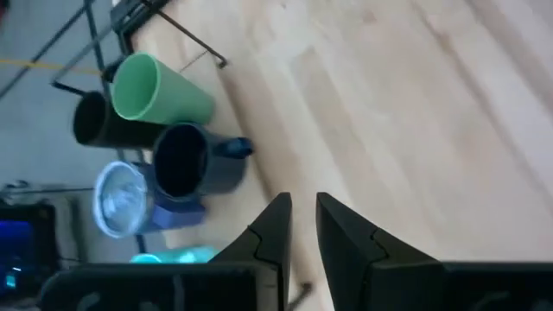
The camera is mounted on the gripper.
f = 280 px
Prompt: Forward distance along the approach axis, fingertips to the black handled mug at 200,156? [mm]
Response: 263 millimeters

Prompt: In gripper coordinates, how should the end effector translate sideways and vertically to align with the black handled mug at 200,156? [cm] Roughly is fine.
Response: left by 12 centimeters, down by 7 centimeters

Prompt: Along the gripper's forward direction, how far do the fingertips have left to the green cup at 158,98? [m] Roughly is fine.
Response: 0.24 meters

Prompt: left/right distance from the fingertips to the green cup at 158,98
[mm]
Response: left by 153 millimeters

